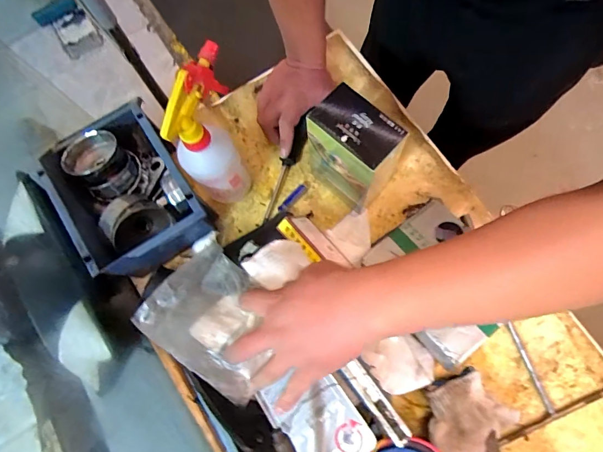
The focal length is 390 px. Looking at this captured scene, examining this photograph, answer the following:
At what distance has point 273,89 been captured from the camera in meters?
0.60

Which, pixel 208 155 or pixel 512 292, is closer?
pixel 512 292

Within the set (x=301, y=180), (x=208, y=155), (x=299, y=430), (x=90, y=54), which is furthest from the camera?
(x=90, y=54)

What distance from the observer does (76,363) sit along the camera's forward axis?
0.53 metres

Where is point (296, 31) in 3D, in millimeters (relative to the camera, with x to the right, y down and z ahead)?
(-6, -268, 535)

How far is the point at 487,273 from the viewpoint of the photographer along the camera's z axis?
0.29 m

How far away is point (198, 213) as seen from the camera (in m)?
0.49

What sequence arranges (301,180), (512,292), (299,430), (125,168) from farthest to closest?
1. (301,180)
2. (125,168)
3. (299,430)
4. (512,292)

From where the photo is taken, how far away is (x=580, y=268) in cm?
25.8

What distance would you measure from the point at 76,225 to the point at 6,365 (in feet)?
2.11

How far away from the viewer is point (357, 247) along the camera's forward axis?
574 mm

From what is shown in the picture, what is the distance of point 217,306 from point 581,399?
1.707 feet

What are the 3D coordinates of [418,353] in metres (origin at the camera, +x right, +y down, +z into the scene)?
(0.153, 0.166, 0.495)

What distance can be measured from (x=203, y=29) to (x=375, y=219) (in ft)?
4.72

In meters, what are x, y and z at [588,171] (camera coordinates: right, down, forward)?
(1.086, -0.206, 1.387)

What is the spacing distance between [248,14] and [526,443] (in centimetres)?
184.3

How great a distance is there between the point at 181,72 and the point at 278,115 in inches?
8.25

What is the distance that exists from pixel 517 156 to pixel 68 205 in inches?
61.49

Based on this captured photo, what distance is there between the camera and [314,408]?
0.41m

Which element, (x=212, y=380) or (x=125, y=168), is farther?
(x=125, y=168)

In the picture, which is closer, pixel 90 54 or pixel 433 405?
pixel 433 405

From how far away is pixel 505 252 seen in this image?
28.8cm

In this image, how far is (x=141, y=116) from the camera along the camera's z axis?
53.1 cm
